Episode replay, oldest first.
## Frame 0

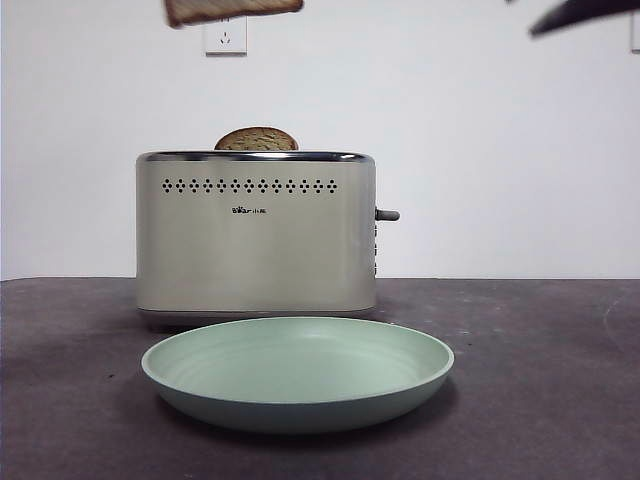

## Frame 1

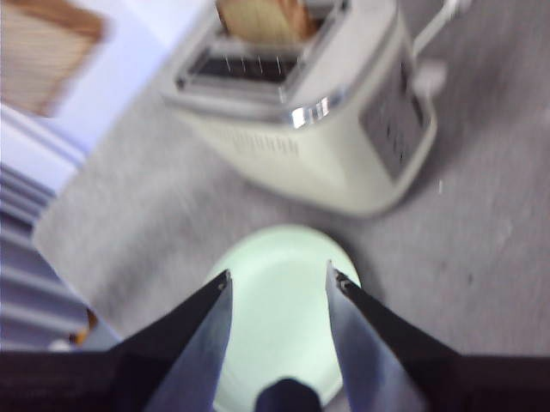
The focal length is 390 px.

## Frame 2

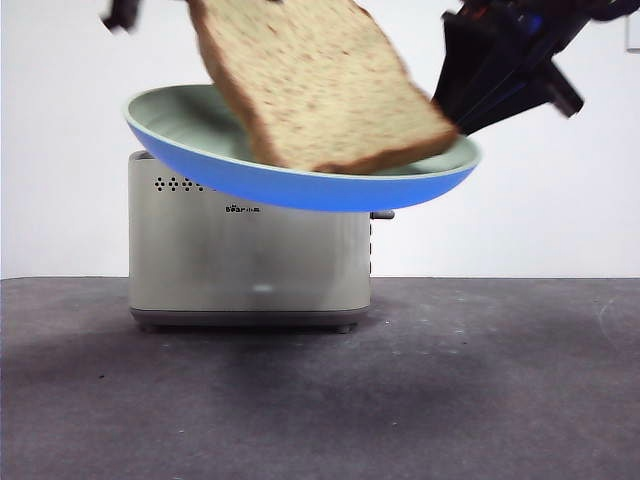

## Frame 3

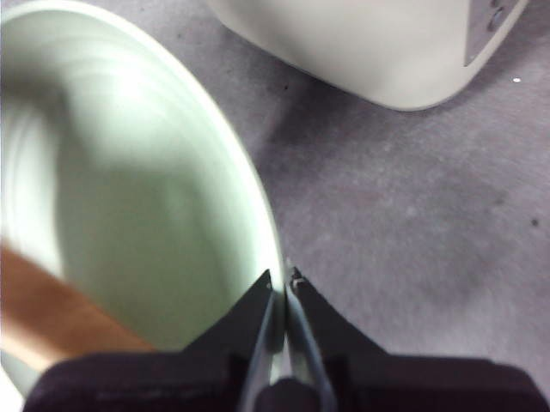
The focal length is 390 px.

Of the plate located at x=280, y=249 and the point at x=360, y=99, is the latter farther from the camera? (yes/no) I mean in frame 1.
No
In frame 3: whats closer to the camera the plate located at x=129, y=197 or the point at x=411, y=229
The plate located at x=129, y=197
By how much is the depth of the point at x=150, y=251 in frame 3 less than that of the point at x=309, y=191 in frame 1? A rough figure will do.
25 centimetres
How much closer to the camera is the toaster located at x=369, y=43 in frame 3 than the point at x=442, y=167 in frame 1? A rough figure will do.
18 centimetres
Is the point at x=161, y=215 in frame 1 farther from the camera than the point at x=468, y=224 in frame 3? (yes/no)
Yes
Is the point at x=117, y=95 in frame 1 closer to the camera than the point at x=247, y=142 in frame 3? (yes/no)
No
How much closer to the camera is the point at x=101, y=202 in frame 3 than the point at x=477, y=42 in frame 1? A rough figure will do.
29 centimetres
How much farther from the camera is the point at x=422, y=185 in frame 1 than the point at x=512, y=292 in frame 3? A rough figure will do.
16 centimetres
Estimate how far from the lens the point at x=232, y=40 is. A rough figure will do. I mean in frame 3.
About 39 centimetres
